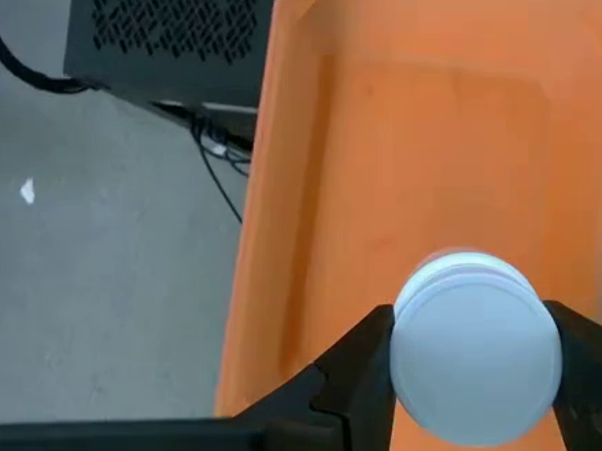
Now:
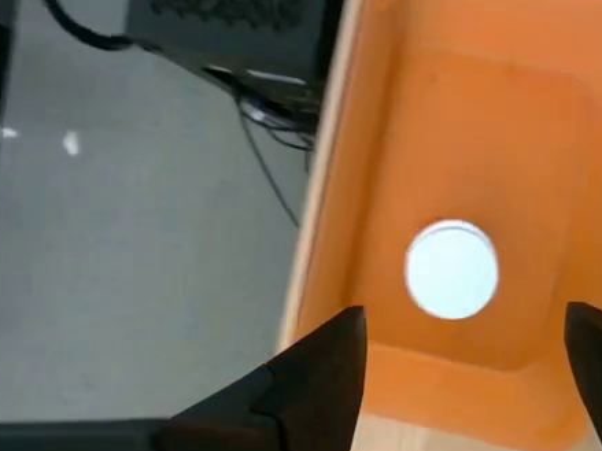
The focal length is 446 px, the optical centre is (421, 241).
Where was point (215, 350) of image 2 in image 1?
[189, 398]
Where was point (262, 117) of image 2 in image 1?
[223, 151]
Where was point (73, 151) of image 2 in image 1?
[30, 198]
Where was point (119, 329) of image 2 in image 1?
[84, 384]
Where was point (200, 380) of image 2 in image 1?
hidden
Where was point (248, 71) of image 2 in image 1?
[203, 104]
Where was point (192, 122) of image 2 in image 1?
[154, 162]
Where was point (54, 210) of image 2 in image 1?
[8, 262]
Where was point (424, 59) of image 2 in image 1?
[363, 69]
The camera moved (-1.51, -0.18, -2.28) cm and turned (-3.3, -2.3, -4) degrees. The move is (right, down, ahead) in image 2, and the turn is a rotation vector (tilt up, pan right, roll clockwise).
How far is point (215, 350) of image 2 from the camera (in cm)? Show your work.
Same point in image 1: (189, 398)
Lens distortion: small
Corrected for the turn = (189, 398) rotated by (3.3, 2.3, 4) degrees = (206, 352)
Disparity in x = 206 - 215 = -9 px, too small to triangulate
Estimated depth ~ 108.7 cm
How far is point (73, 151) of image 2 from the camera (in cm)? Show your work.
Same point in image 1: (30, 198)
Lens distortion: too large to triangulate
Estimated depth ~ 109.8 cm
